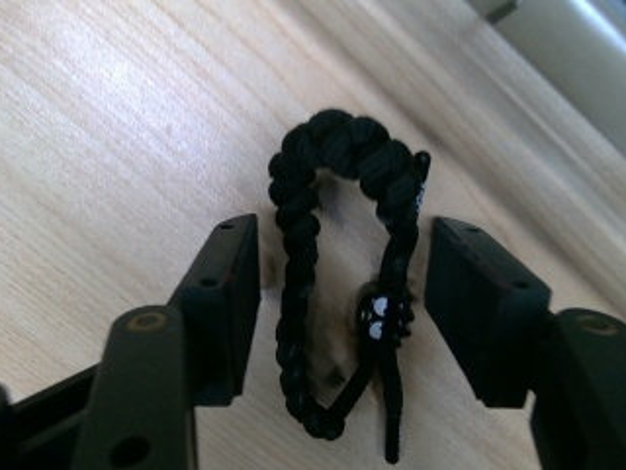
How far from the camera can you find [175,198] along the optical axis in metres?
0.107

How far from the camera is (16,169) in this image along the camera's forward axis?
0.108 meters

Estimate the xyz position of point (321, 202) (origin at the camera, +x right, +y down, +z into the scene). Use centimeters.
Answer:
(0.2, -0.8, 10.4)

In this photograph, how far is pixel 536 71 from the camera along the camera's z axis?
0.093m

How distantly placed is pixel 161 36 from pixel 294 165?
48 mm

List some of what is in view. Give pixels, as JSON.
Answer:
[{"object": "black braided bracelet", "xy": [327, 196]}]

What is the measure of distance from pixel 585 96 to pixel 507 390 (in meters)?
0.067

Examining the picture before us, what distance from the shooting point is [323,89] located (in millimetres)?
98

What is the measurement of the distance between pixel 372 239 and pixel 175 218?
0.165 ft

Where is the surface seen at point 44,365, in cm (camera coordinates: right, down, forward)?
(-7.9, 3.8, 12.3)

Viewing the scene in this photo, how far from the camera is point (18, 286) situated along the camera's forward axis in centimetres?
11.7

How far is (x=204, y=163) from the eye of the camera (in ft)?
0.342

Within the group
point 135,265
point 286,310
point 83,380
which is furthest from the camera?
point 135,265

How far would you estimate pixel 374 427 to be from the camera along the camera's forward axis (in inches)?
4.73

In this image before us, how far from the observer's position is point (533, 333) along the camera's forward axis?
0.068 m

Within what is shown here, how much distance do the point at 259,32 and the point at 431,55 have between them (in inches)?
1.53

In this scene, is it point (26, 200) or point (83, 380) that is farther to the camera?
point (26, 200)

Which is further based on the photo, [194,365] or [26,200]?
[26,200]
